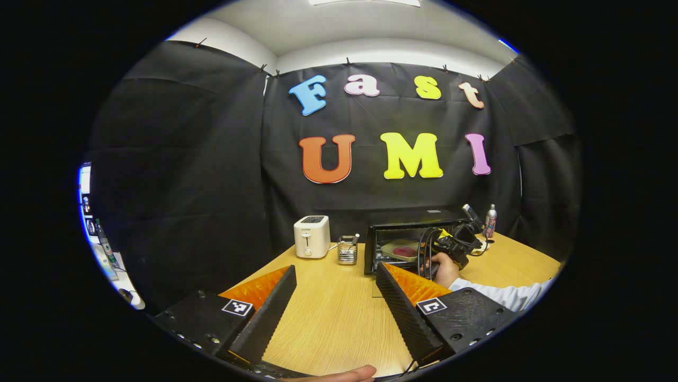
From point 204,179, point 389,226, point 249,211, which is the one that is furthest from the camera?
point 249,211

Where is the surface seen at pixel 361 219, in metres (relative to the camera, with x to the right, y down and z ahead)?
(0.127, 0.150, 0.861)

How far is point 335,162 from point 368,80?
0.684m

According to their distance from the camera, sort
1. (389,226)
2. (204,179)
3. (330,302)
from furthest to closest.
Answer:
1. (204,179)
2. (389,226)
3. (330,302)

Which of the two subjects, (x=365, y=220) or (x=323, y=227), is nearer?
(x=323, y=227)

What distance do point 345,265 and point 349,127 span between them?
0.787 metres

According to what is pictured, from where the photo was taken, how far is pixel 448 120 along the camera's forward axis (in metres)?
0.782

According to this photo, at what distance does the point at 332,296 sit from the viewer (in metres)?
0.355

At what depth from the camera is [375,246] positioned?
45.3 centimetres

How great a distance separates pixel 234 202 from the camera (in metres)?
0.716

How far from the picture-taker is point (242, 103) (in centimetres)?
71.2

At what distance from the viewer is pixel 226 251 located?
645 mm

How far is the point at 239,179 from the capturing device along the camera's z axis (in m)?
0.743

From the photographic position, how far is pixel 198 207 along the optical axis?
1.786 feet

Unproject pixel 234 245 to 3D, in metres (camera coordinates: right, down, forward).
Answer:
(-0.504, 0.290, 0.687)

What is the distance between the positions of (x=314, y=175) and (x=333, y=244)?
420 mm

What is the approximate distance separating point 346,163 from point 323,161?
126 millimetres

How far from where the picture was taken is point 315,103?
35.43 inches

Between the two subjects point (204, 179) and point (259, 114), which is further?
point (259, 114)

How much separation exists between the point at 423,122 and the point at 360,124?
384mm

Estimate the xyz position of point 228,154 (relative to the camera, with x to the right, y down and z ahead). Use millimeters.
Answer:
(-527, -216, 678)

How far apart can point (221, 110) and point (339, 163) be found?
72.4 centimetres

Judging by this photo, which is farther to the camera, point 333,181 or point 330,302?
point 333,181
